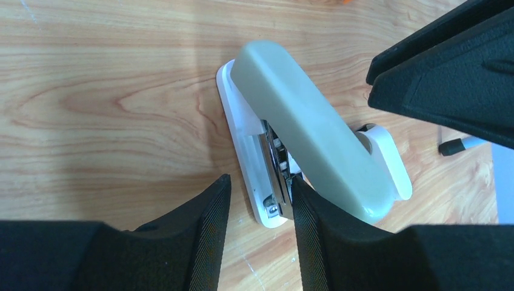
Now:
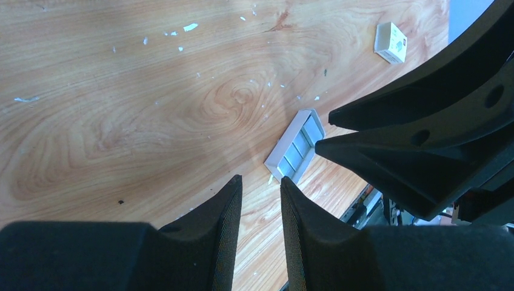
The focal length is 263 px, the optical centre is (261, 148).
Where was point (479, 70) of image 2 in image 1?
out of view
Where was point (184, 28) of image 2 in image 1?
out of view
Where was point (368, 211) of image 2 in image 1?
out of view
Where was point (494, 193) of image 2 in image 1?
out of view
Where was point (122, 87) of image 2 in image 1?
out of view
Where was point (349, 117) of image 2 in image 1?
moved
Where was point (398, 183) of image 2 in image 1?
moved
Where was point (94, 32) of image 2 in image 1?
out of view
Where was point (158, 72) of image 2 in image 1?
out of view
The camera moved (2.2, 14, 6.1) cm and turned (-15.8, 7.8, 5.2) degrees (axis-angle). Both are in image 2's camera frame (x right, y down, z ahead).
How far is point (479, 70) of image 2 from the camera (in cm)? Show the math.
Match in image 1: out of view, so can't triangulate
Estimated depth ≈ 12.0 cm
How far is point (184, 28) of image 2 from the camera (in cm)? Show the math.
Match in image 1: out of view, so can't triangulate
Estimated depth ≈ 13.5 cm
